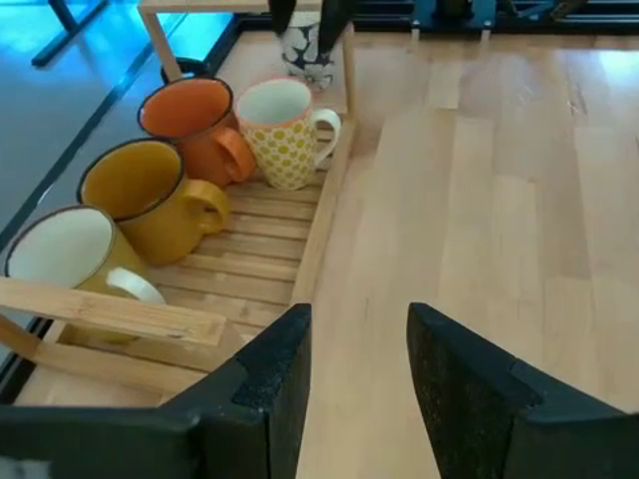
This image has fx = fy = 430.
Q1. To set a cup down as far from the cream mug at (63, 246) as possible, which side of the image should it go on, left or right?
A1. right

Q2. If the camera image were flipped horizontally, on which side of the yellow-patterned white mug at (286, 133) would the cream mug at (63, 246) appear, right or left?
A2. right

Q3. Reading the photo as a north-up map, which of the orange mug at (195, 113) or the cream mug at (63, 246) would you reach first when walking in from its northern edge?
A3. the orange mug

